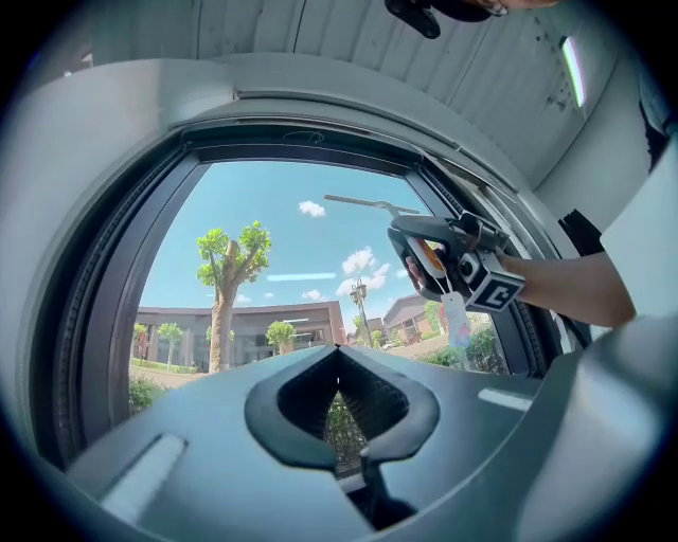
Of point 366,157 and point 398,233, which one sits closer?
point 398,233

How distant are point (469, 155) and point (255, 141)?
1.813 m

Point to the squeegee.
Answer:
[366,204]

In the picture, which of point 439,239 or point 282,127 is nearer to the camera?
point 439,239

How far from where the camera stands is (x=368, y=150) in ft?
1.417

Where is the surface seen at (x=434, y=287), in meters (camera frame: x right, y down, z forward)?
(0.126, 0.026, 0.190)

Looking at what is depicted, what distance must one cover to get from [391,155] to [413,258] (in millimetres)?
451

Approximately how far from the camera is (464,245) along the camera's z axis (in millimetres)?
174

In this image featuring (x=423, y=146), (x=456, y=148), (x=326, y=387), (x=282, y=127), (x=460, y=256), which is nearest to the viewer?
(x=326, y=387)

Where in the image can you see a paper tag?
(457, 317)

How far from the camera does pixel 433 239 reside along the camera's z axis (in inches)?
7.47

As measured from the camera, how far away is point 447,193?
1.325 ft

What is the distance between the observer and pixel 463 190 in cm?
38.9

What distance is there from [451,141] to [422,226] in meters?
1.545

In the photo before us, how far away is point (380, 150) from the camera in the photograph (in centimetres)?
44.1

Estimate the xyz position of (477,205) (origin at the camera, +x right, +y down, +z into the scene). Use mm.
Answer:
(399, -179, 358)

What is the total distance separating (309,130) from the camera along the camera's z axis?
0.357 meters

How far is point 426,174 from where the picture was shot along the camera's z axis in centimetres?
46.1

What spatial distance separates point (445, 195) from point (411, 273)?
1.252 feet
